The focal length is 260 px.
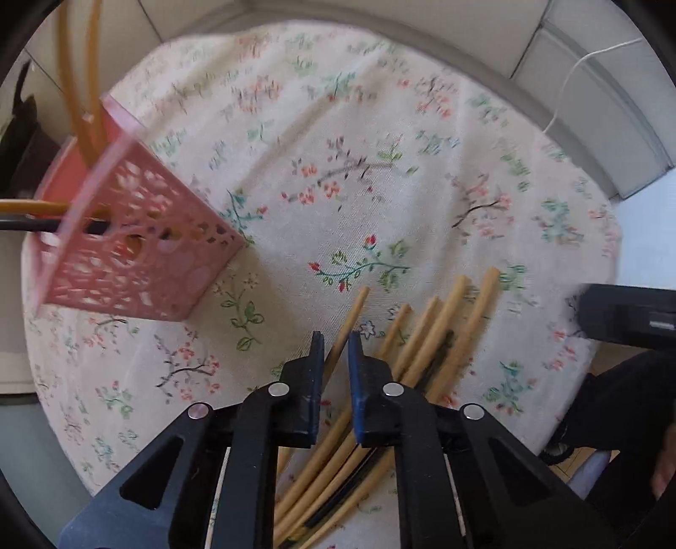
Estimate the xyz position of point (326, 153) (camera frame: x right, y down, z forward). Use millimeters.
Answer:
(-7, -79, 155)

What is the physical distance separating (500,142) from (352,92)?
12.2 cm

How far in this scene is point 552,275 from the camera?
0.436 feet

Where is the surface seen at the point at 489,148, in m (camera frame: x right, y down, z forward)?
(0.113, -0.095, 0.153)

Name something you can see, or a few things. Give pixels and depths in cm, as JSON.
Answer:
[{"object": "round floral-cloth table", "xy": [338, 127], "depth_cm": 15.9}, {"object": "single wooden chopstick", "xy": [356, 305], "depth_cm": 13.7}, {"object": "pink perforated basket", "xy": [126, 236], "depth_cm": 7.2}]

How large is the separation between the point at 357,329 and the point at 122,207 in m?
0.12

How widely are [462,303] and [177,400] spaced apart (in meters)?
0.18

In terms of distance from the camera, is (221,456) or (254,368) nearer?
(221,456)

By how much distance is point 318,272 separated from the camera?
14.1 centimetres

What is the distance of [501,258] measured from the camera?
13.8cm

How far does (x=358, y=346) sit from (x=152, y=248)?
9.8 centimetres

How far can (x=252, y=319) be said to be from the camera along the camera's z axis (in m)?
0.14

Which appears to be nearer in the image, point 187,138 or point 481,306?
point 481,306

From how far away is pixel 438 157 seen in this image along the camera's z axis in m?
0.15

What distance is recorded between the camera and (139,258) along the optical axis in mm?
83

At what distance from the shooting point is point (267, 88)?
17.3 cm

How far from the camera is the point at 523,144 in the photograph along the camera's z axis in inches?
6.02

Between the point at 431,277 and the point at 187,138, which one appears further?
the point at 187,138
